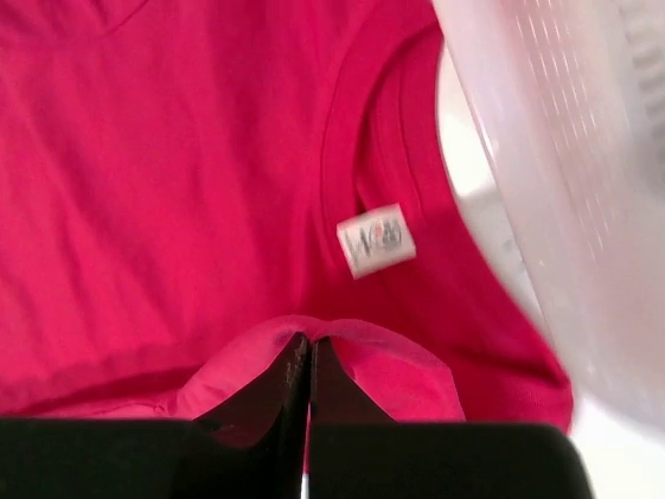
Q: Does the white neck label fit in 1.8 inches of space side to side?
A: Yes
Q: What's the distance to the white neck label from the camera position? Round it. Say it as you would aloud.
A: Nine inches
